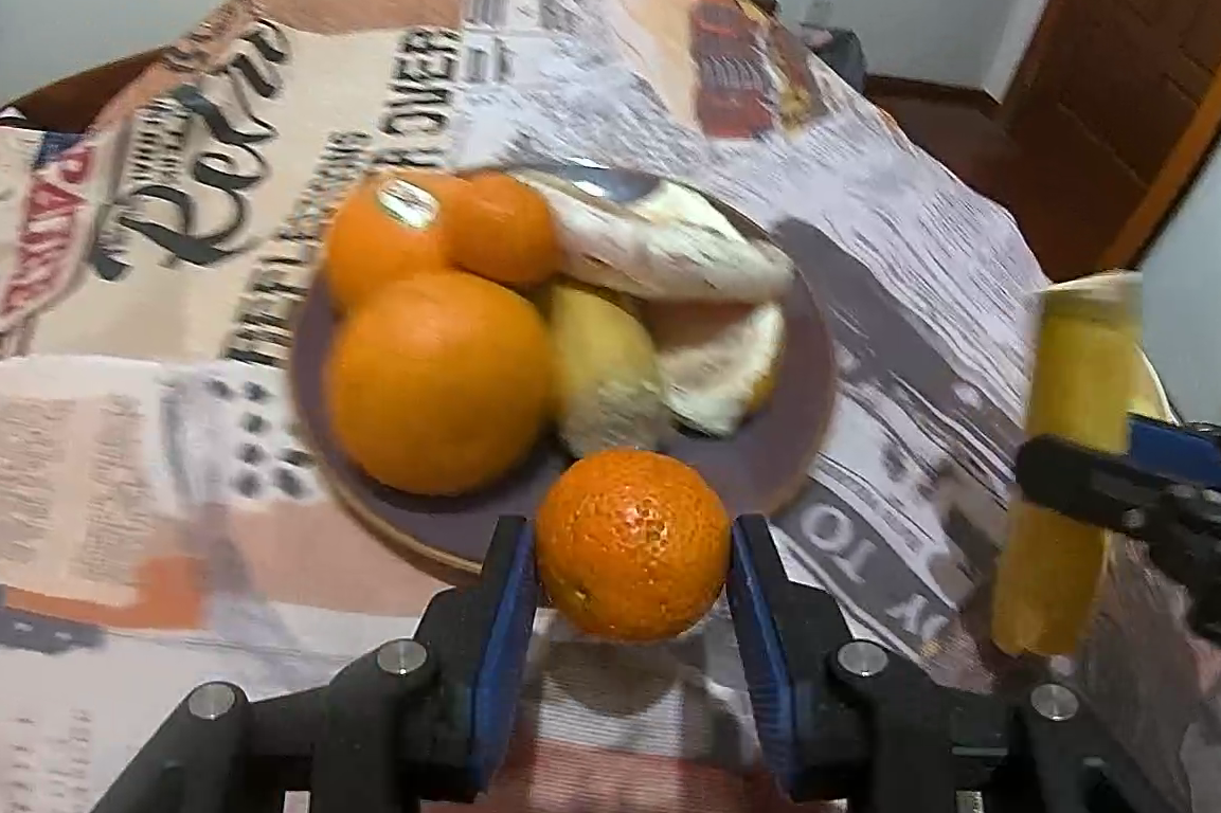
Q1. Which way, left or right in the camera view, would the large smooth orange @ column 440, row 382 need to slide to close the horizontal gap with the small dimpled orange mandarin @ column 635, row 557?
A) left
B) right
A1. B

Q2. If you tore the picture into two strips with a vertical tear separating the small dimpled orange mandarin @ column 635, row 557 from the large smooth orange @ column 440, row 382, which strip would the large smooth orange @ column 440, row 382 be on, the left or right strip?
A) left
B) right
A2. A

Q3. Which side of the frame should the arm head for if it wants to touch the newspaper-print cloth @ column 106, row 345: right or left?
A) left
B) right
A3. A

